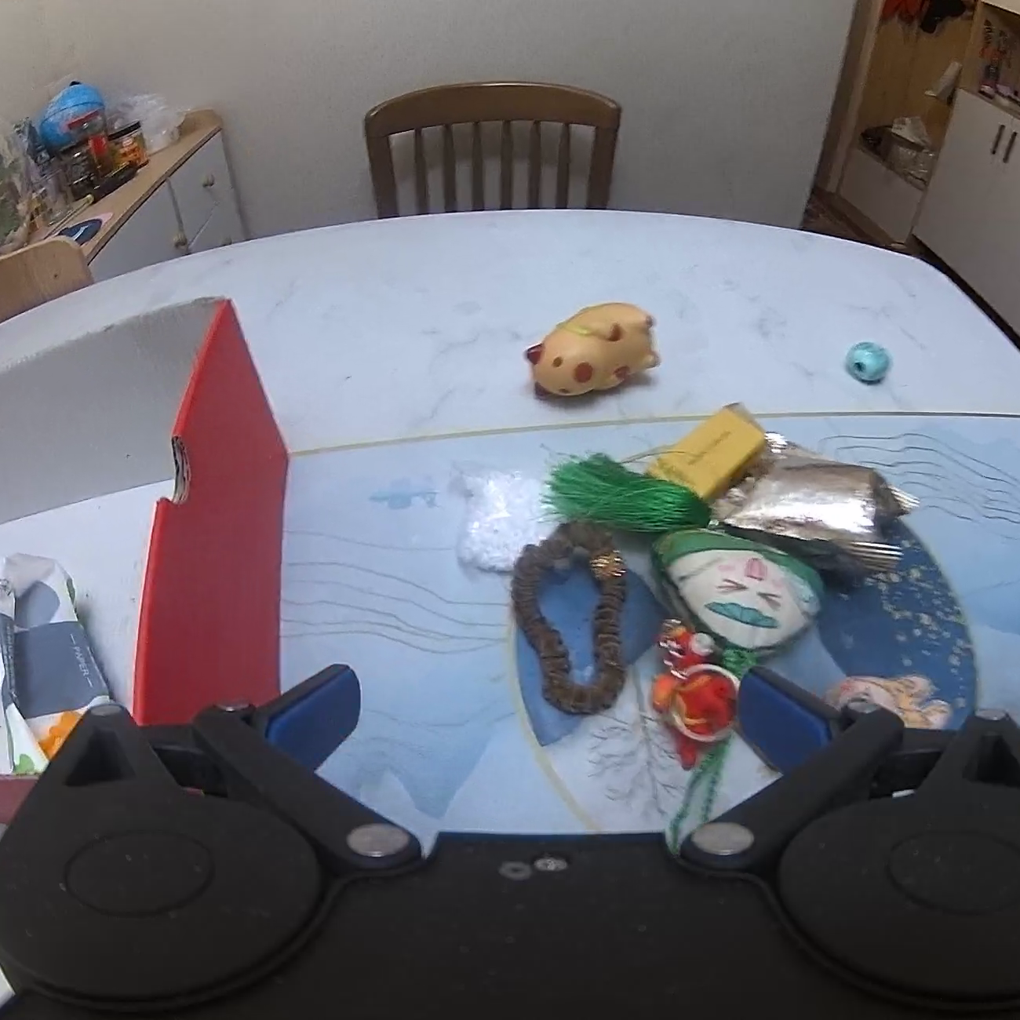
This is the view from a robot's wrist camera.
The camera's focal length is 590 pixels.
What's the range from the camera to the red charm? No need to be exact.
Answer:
8 inches
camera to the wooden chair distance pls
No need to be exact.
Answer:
31 inches
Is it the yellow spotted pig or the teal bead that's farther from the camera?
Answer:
The teal bead
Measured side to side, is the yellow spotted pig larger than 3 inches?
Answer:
No
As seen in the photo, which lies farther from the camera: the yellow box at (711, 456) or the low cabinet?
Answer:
The low cabinet
